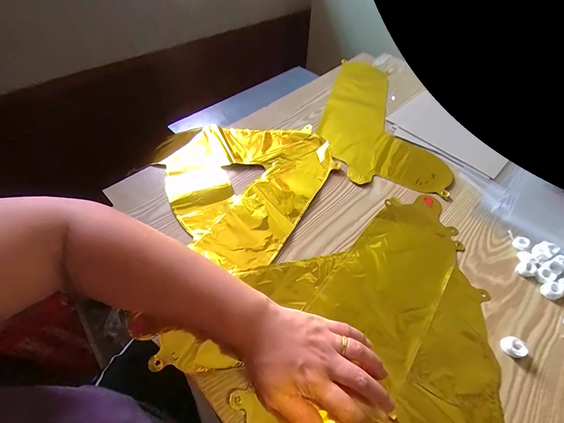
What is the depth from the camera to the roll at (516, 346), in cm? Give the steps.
Opposite edges: (500, 347), (527, 347)
Actual span across the view ≈ 3.1 cm
Apparent span = 527 - 500 = 27 px
Focal length ≈ 270 px
Depth = focal length * actual span / apparent span = 270 * 3.1 / 27 = 31.0 cm
